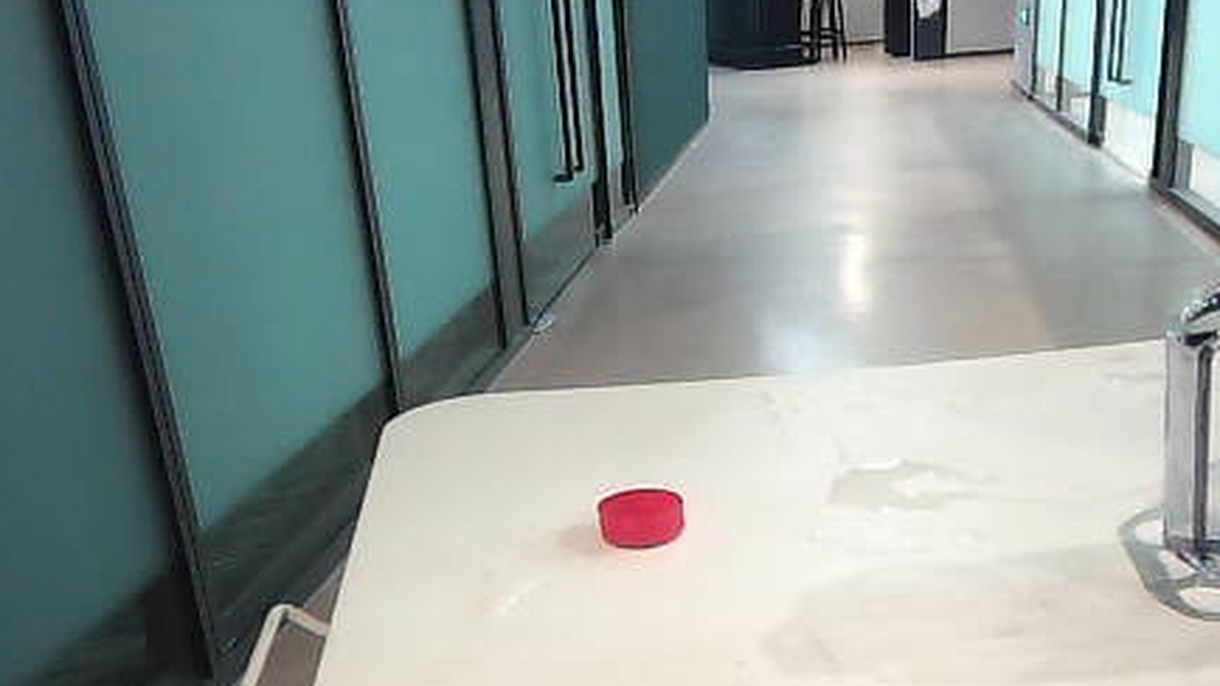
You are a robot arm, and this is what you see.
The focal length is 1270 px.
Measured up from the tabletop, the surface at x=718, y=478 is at 0 millimetres.
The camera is 197 millimetres above the tabletop.
